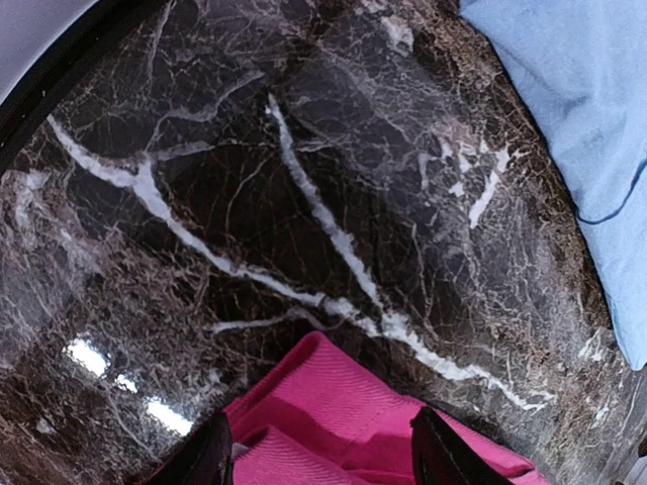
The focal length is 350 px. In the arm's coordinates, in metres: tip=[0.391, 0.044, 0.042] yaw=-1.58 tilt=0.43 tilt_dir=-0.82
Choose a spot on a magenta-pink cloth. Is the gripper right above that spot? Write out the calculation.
Magenta-pink cloth: pixel (319, 421)
Where the gripper would land: (309, 404)
Error right in the picture ≈ 0.003 m
Error up in the picture ≈ -0.008 m
Picture right, in the arm's axes = (cos(yaw), sin(yaw)) = (cos(-1.58), sin(-1.58)) = (-0.009, -1.000)
Picture up, in the arm's axes = (-sin(yaw), cos(yaw)) = (1.000, -0.009)
Move = error right × picture right + error up × picture up = 0.003 × (-0.009, -1.000) + (-0.008) × (1.000, -0.009) = (-0.008, -0.003) m
New position = tip + move = (0.391, 0.044) + (-0.008, -0.003) = (0.383, 0.041) m
Distance to move = √((-0.008)² + (-0.003)²) = 0.009 m
Lined up (within 0.02 m)? 0.009 < 0.02, so yes
